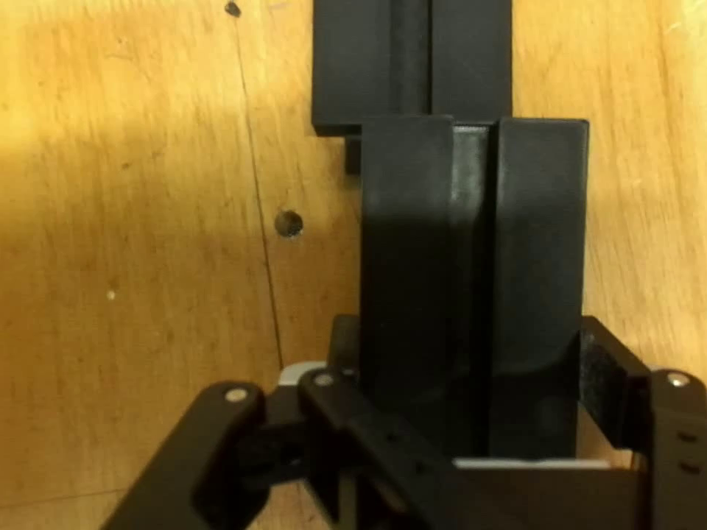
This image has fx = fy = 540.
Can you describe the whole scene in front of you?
My dark gripper is at the bottom of the view, with its fingers on either side of a black grooved block. Another black grooved piece sits just beyond it, at the top of the view. They are over a yellowish wooden surface with a few dark holes and a thin seam, and bits of something white show near the gripper.
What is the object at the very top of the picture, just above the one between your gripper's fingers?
A black block with a groove
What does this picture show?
It shows my gripper around a black grooved block, with a similar black piece beyond it, above a wooden surface.
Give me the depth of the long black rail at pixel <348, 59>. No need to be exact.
18 centimetres.
